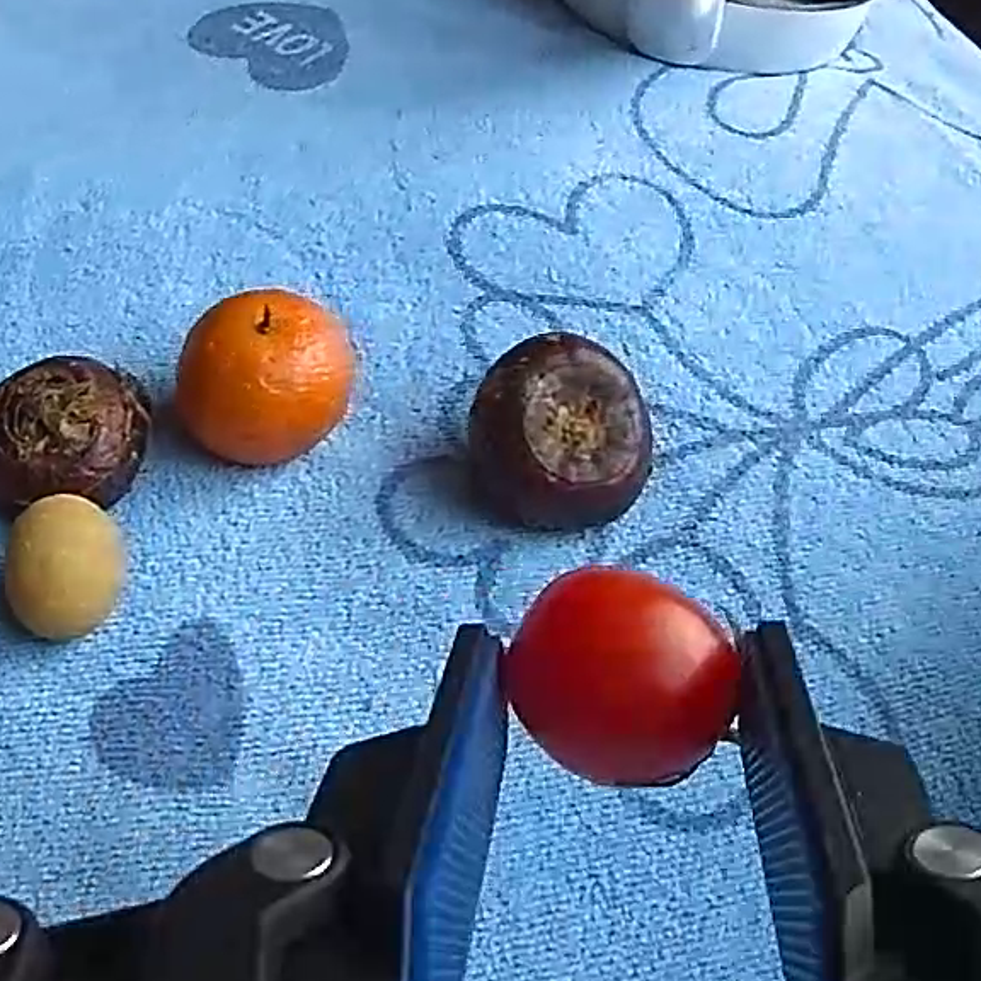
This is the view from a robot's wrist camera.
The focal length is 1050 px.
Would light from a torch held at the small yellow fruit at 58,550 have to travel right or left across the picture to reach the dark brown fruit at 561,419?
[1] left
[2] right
2
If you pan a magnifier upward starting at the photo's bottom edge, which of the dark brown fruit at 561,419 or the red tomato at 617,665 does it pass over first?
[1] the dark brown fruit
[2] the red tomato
2
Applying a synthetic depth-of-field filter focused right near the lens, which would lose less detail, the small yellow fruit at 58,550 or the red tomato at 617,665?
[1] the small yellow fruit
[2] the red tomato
2
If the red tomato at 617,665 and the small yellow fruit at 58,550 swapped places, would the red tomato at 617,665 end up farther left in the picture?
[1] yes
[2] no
1
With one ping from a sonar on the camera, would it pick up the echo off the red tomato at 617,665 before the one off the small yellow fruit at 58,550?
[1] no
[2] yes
2
